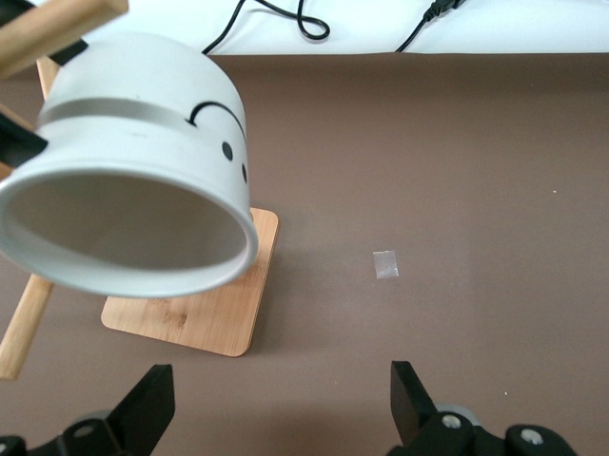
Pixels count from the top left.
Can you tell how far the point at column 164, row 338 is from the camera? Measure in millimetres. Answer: 376 mm
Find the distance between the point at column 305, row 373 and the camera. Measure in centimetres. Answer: 37.5 cm
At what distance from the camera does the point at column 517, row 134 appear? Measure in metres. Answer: 0.446 m
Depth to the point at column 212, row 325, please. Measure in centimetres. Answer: 37.9 cm
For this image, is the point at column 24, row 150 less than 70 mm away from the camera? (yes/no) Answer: no
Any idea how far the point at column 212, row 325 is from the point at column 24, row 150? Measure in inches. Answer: 11.5 in
